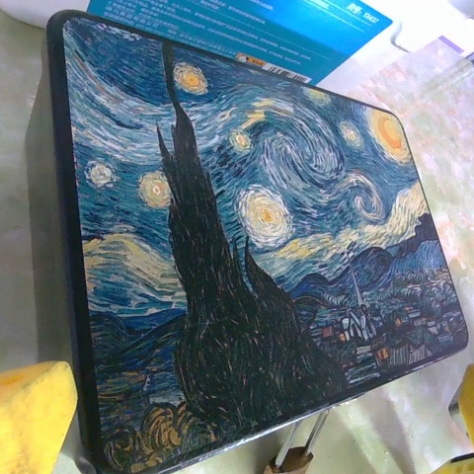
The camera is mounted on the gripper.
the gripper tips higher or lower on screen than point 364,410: higher
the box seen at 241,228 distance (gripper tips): 8 cm
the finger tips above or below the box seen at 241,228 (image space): below
